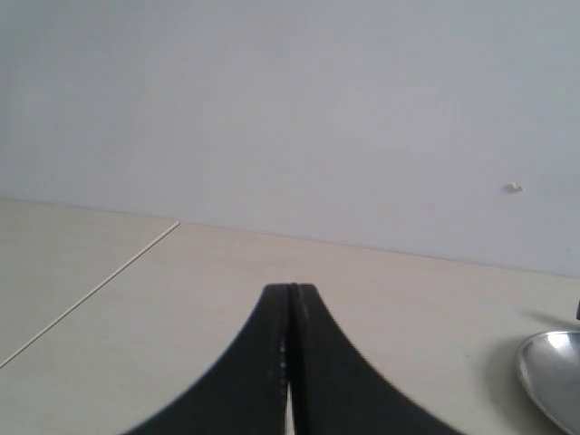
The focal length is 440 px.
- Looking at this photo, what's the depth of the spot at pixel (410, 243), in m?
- 0.693 m.
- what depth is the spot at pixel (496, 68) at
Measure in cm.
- 58.1 cm.
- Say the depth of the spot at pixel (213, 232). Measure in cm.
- 73.8 cm.
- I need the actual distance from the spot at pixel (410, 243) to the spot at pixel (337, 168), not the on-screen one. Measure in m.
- 0.163 m.
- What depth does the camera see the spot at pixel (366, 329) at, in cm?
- 50.6 cm.
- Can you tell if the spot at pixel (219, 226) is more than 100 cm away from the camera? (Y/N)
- N.
